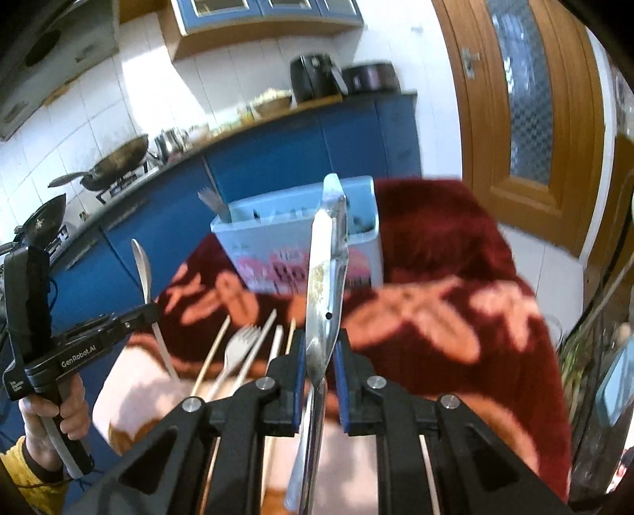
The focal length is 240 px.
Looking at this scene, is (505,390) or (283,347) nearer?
(505,390)

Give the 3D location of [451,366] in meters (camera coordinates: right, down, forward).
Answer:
(0.116, 0.079, 0.177)

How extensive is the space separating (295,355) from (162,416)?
0.774 feet

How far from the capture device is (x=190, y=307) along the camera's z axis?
1.106ft

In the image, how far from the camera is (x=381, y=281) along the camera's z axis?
28.4cm

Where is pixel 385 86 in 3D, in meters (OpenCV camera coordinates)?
(0.374, -1.042, 1.004)

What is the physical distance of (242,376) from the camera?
221 millimetres

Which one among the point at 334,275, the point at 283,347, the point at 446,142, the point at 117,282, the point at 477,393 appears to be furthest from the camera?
the point at 446,142

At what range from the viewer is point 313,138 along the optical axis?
0.84 metres

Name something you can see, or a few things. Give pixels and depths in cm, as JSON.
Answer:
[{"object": "red blanket", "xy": [436, 238], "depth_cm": 30.7}, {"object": "metal peeler-like utensil", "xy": [327, 277], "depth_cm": 12.3}, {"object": "blue utensil holder", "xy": [293, 238], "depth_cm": 24.6}, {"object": "beige fork", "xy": [238, 349], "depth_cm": 24.6}]

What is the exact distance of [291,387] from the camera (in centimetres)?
8.0

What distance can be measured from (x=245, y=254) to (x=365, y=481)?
0.26 meters

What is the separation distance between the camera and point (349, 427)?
0.219 ft

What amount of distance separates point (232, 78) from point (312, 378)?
1423 mm

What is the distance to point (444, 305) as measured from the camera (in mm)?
225

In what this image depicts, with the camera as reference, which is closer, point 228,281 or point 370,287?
point 370,287

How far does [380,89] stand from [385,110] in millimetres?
174

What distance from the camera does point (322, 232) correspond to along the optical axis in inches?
5.05
